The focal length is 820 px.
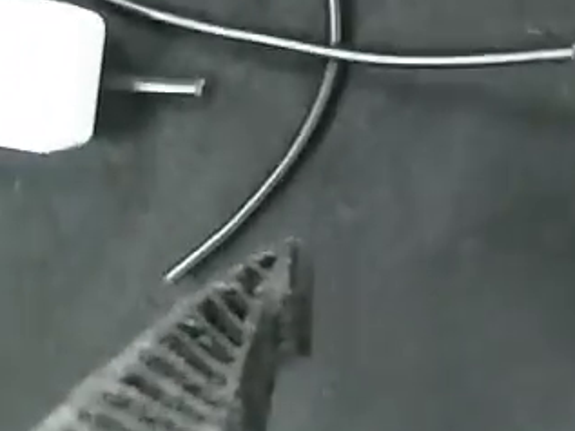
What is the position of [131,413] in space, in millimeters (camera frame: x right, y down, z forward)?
(-17, 22, 96)

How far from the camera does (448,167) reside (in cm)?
18.1

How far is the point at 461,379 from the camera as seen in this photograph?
0.609ft

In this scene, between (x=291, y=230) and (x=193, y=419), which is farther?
(x=291, y=230)

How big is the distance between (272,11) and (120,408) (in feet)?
0.355

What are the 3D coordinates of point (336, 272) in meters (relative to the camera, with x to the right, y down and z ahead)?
(0.011, 0.013, 0.185)

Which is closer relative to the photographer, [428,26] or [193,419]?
[193,419]

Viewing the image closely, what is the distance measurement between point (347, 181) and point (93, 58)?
0.060 metres

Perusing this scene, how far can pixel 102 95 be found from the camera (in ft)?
0.607

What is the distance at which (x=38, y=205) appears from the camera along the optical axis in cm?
18.8

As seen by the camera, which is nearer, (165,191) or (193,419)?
(193,419)

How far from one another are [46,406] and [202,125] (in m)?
0.071

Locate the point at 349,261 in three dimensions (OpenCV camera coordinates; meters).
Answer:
(0.014, 0.010, 0.185)

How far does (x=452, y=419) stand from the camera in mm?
186

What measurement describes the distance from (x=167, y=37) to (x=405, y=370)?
0.299 feet

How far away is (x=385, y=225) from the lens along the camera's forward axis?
183 millimetres

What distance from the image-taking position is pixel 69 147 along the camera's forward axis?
17.6cm

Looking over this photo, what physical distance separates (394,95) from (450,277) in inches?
1.69

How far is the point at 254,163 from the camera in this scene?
18.4 centimetres

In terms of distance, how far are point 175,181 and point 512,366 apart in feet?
0.282

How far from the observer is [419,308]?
0.606ft
